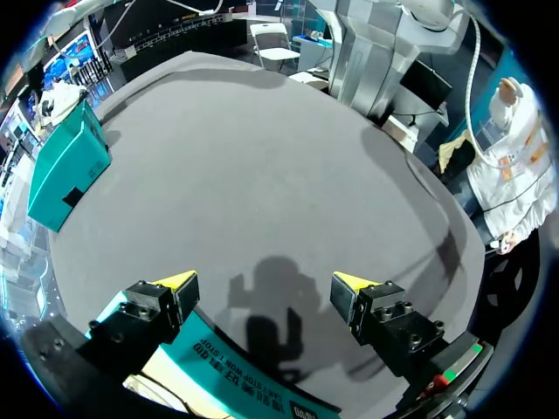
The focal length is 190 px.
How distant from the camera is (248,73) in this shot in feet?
1.702

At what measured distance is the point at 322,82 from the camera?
90.7cm

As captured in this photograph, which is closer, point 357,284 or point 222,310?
point 357,284

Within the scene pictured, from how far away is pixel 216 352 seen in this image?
0.171 metres

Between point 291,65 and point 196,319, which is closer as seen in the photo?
point 196,319

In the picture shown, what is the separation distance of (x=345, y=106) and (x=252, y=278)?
0.515 meters

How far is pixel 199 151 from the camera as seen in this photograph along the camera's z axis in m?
0.362

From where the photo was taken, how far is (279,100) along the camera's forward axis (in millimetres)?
447

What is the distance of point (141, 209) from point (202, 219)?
14.1 cm

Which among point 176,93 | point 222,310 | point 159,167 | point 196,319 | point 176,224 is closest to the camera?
point 196,319

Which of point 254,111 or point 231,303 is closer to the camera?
point 231,303

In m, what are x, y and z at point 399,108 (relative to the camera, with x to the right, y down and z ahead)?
(0.751, -0.598, 0.791)

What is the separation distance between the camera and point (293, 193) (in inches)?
12.99

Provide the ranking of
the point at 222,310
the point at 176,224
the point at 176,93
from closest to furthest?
the point at 222,310, the point at 176,224, the point at 176,93

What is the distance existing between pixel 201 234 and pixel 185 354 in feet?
0.652

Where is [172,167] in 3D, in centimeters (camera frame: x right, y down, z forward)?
(-21.4, -8.9, 34.3)

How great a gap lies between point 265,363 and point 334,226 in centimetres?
25.7

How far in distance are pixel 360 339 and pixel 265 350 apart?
0.726 ft

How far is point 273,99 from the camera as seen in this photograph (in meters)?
0.449

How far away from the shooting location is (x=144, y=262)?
10.27 inches

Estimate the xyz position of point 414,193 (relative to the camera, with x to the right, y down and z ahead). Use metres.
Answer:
(0.337, -0.037, 0.348)

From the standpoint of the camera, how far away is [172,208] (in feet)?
1.006

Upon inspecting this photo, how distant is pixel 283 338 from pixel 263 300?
6.9 centimetres
